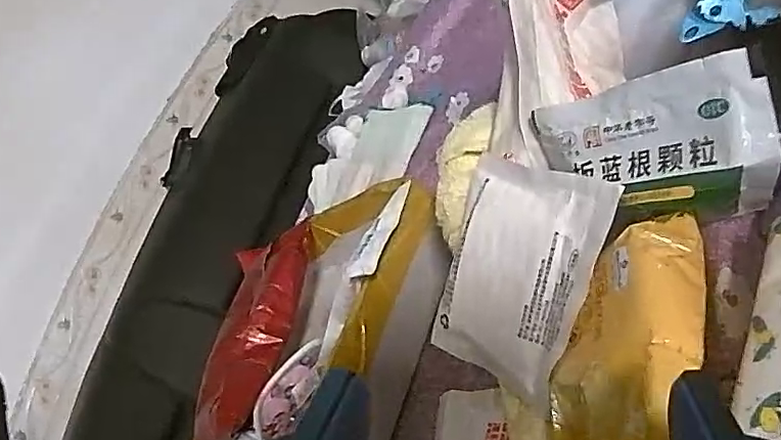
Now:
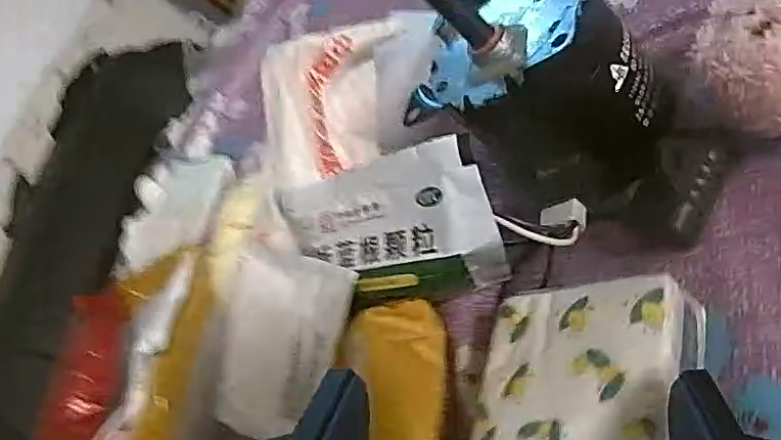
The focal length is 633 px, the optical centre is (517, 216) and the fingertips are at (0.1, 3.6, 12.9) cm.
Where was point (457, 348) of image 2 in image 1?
[717, 270]
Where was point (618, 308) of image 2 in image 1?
out of view
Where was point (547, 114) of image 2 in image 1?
out of view
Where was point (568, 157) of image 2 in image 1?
out of view
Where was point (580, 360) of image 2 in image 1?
out of view
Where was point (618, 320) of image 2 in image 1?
out of view
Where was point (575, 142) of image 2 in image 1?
out of view
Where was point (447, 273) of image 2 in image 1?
[723, 188]
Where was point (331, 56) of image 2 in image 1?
out of view
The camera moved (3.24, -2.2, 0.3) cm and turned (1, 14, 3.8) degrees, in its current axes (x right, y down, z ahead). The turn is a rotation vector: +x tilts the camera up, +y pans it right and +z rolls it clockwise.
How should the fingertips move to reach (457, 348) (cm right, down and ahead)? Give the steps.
In image 1: (717, 270)
Lens distortion: too large to triangulate
Depth ≈ 18.4 cm
Right of the camera = (x − centre x) × depth ÷ focal length = (457 − 517) × 18.4 ÷ 633 = -1.7 cm
Down from the camera = (y − centre y) × depth ÷ focal length = (348 − 216) × 18.4 ÷ 633 = 3.8 cm
From the fingertips = (right, down, depth) − fingertips = (-1.7, 3.8, 18.4) − (0.1, 3.6, 12.9) = (-1.8, 0.2, 5.5) cm
Between the fingers? no
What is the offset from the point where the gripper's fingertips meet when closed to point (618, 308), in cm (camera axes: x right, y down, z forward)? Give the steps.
In image 1: out of view, so can't triangulate
Depth ≈ 13.9 cm
Right of the camera = (x − centre x) × depth ÷ focal length = (618 − 517) × 13.9 ÷ 633 = 2.2 cm
Down from the camera = (y − centre y) × depth ÷ focal length = (308 − 216) × 13.9 ÷ 633 = 2.0 cm
From the fingertips = (right, down, depth) − fingertips = (2.2, 2.0, 13.9) − (0.1, 3.6, 12.9) = (2.1, -1.6, 1.0) cm
Between the fingers? maybe
